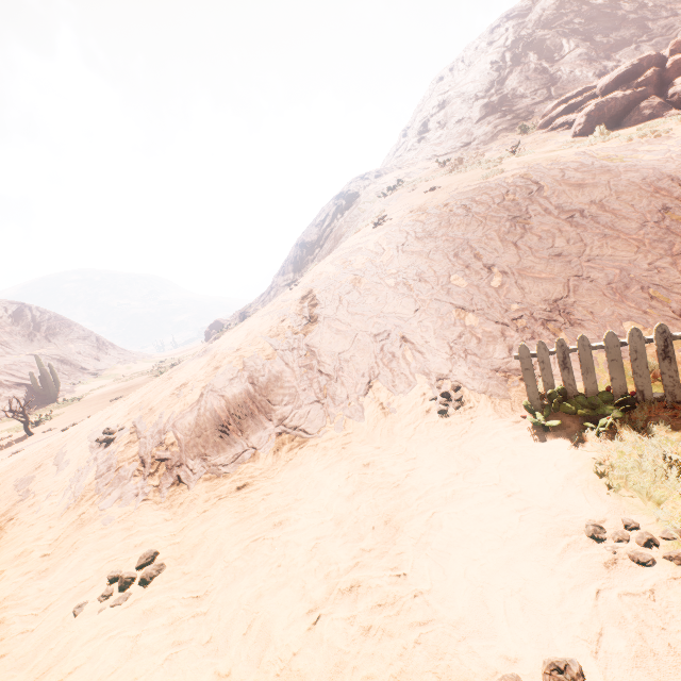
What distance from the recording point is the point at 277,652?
2.48 meters

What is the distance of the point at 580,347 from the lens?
4.32m

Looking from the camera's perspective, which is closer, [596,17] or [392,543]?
[392,543]

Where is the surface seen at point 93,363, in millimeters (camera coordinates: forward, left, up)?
(40938, 29744, -2750)

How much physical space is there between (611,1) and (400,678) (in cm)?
4452

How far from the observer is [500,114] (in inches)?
922

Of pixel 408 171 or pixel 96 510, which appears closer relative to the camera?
pixel 96 510

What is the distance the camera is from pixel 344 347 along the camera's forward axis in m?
7.26

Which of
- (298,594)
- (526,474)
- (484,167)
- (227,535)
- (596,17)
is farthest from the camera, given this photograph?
(596,17)

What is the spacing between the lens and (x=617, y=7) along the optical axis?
2680cm

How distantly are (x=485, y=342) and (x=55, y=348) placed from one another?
4941 centimetres

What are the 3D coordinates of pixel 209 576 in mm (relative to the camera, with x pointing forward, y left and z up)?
(3441, 1328, -2382)

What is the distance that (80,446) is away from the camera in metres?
6.98

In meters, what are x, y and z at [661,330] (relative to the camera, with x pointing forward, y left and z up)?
(3.90, -3.67, 0.12)

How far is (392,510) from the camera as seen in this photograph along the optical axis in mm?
3658

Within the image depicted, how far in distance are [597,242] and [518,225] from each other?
1734mm

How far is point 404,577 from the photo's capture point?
110 inches

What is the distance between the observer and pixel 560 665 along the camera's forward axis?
189 centimetres

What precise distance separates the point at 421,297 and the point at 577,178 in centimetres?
516

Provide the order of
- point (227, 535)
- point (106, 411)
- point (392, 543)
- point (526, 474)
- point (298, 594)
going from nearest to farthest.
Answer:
point (298, 594), point (392, 543), point (526, 474), point (227, 535), point (106, 411)

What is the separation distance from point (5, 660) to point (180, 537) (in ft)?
5.37

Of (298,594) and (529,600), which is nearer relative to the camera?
(529,600)

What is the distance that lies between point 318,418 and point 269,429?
3.09 feet
